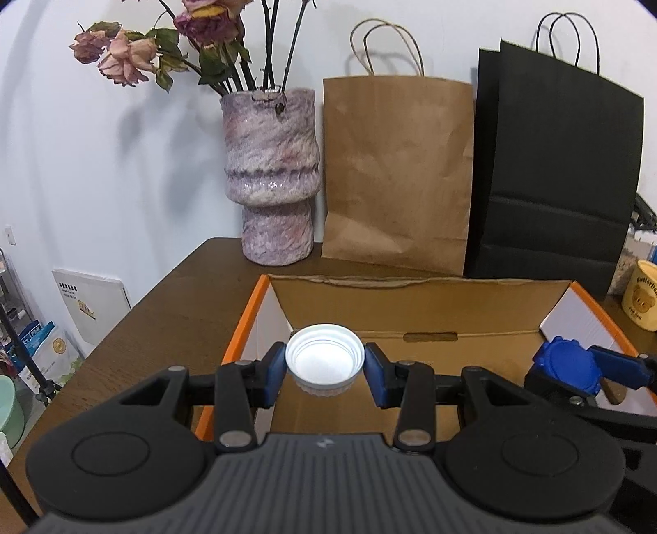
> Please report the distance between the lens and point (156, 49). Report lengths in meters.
about 0.242 meters
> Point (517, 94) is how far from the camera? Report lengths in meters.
about 0.262 meters
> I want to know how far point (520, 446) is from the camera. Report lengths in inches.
about 1.9 inches
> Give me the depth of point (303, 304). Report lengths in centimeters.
about 29.0 centimeters
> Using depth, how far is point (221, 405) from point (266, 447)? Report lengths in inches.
about 0.9 inches
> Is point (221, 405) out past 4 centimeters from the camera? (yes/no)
yes
